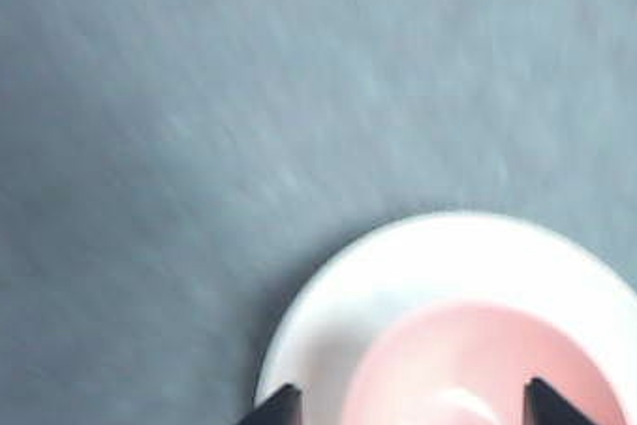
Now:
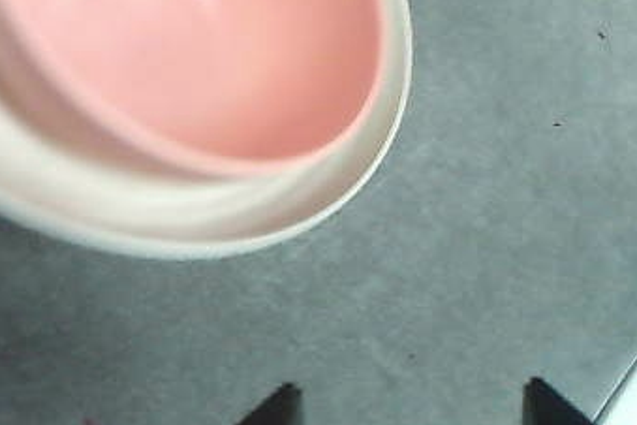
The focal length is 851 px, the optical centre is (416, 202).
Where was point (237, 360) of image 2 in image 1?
out of view
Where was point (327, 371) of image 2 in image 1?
out of view
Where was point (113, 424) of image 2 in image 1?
out of view
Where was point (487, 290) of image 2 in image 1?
out of view
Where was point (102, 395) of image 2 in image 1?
out of view
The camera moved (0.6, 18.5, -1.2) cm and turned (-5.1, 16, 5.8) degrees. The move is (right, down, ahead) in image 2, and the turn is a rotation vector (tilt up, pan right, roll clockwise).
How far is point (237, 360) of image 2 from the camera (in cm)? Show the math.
Match in image 1: out of view, so can't triangulate
Depth: about 32.5 cm
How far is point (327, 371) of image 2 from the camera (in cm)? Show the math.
Match in image 1: out of view, so can't triangulate
Depth: about 34.0 cm
